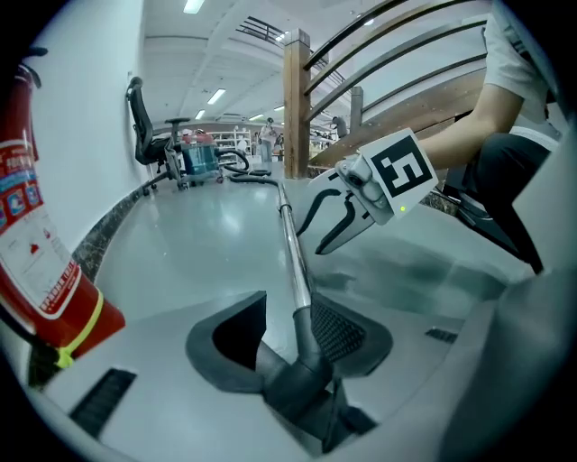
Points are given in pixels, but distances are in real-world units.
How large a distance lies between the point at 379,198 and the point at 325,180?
7.4 cm

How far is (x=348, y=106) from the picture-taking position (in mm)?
3293

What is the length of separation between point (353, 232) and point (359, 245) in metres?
0.174

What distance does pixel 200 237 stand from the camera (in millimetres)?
352

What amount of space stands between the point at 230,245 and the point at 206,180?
45.30 inches

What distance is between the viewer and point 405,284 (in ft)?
0.686

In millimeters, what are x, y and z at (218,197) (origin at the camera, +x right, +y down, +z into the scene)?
(-391, -175, 700)

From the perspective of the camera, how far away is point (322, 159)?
1020mm

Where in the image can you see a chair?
(140,122)

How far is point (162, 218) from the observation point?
1.525 feet

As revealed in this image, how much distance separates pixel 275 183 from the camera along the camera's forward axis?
92.4 cm

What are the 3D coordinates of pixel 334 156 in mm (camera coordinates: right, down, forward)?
(346, -551, 942)

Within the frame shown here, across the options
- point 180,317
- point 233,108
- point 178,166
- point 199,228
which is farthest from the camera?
point 233,108

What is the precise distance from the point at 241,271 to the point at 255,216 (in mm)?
259

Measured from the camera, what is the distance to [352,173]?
14.1 centimetres

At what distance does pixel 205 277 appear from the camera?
233 mm

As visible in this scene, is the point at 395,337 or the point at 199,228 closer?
the point at 395,337
